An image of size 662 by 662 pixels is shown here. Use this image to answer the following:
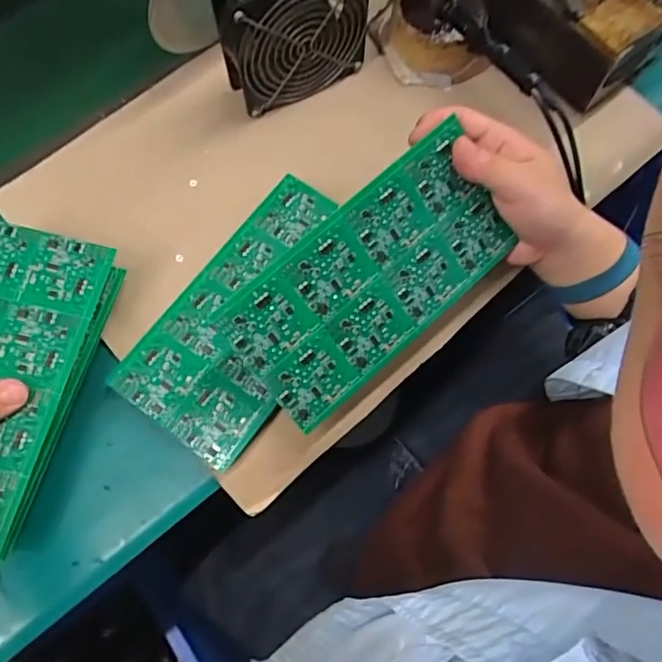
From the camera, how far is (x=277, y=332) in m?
0.389

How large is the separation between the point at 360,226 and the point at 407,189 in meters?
0.043

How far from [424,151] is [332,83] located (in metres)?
0.171

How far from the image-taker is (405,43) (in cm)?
51.1

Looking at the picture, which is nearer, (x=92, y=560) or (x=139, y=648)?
(x=92, y=560)

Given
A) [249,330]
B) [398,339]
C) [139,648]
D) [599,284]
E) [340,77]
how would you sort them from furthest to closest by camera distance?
[139,648] > [340,77] > [599,284] > [398,339] > [249,330]

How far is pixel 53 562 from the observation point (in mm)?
411

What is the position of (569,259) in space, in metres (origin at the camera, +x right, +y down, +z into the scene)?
(0.188, -0.057, 0.461)

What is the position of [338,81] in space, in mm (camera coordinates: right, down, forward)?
(7, -225, 527)

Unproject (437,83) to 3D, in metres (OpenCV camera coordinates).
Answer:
(0.097, -0.224, 0.528)

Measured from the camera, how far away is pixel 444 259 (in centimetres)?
42.9

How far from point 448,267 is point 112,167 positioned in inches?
11.69

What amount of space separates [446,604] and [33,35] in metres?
0.689

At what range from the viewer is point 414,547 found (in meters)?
0.411

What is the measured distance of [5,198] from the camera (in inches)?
19.35

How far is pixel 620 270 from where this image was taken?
0.464 meters

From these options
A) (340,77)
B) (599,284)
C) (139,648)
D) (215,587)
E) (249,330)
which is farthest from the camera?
(139,648)

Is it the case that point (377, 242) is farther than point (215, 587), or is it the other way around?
point (215, 587)

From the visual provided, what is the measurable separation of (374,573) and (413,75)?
16.60 inches

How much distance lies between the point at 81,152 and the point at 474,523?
16.71 inches

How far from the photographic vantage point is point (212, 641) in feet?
2.378

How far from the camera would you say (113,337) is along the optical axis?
46.3 cm
